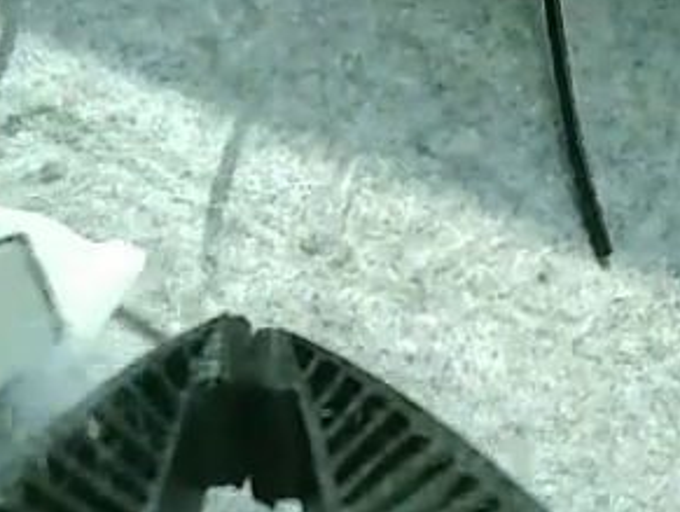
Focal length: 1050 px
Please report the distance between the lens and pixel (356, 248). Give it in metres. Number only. 0.23
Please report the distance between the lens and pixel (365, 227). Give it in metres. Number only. 0.23
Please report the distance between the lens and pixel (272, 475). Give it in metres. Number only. 0.12
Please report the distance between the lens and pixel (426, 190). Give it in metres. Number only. 0.24
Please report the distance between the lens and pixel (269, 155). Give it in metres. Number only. 0.23
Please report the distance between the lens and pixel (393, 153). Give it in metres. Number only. 0.24
